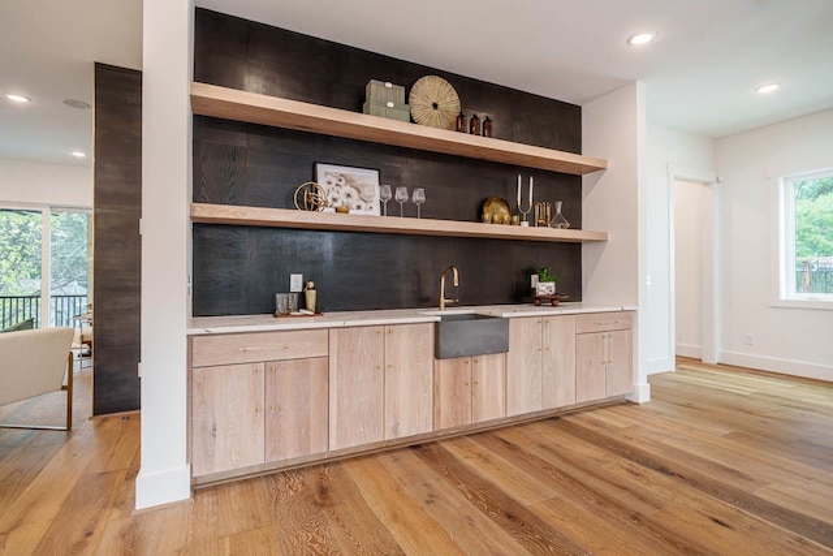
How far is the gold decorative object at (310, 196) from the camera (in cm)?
285.7
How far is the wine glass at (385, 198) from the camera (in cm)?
301.6
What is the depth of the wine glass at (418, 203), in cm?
308.6
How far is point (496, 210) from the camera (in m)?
3.545
